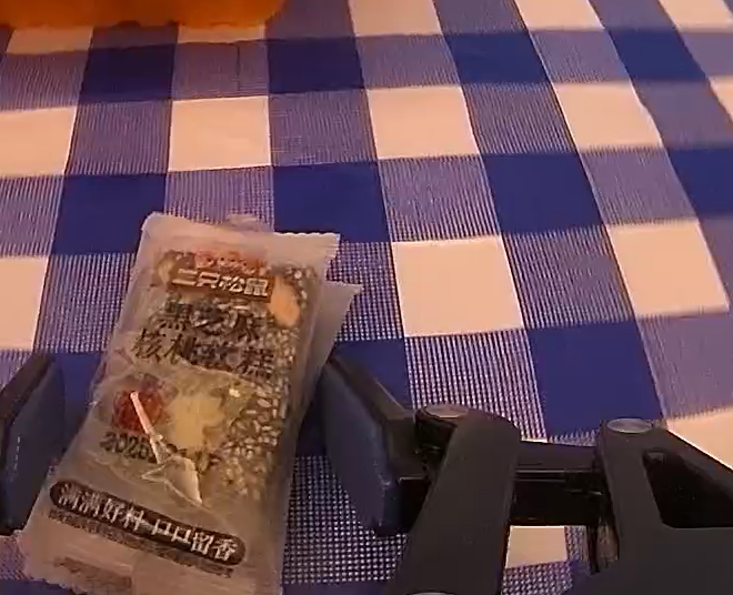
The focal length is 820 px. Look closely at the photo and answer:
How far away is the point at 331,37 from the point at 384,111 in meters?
0.037

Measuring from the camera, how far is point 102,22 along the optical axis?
0.799ft

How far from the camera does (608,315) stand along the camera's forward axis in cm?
19.2

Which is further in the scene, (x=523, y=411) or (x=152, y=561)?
(x=523, y=411)

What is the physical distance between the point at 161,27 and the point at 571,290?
14.9 cm

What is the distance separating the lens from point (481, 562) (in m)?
0.071

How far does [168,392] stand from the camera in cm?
15.1

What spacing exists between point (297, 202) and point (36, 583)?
111 mm

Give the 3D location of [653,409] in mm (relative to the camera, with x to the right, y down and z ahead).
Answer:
(65, 26, 178)

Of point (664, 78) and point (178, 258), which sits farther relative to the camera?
point (664, 78)

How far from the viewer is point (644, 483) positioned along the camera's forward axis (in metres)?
0.084

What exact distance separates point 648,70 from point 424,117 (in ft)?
0.256

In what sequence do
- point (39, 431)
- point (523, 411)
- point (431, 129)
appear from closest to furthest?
point (39, 431), point (523, 411), point (431, 129)

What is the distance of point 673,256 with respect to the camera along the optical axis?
0.203 metres

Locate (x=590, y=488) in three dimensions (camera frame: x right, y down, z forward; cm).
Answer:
(2.6, 2.2, 9.2)

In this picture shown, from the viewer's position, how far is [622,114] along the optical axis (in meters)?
0.233

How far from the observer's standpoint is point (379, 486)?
0.101m

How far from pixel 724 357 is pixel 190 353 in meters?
0.123

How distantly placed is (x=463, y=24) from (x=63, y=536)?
19.4cm

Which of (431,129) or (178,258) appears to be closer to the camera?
(178,258)

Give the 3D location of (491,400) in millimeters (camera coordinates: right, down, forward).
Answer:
(27, 22, 178)

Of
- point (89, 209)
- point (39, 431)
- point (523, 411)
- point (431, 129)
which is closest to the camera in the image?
point (39, 431)

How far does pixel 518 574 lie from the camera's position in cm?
15.2
